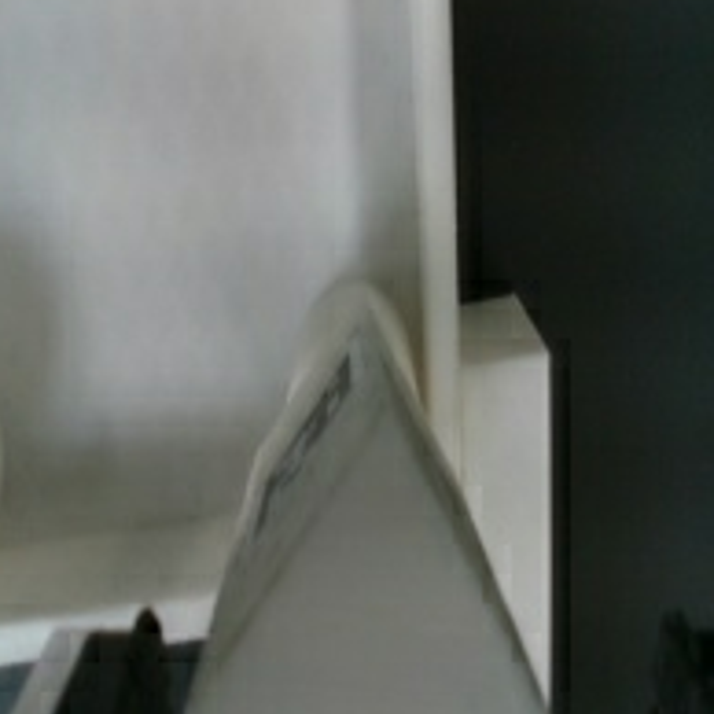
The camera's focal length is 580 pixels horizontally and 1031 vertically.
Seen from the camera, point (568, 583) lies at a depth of 17.5 cm.
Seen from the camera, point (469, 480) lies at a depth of 13.8 cm.
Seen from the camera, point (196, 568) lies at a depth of 15.2 cm.
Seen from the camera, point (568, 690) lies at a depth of 18.1 cm.
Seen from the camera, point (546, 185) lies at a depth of 15.5 cm.
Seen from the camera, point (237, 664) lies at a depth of 7.0 cm.
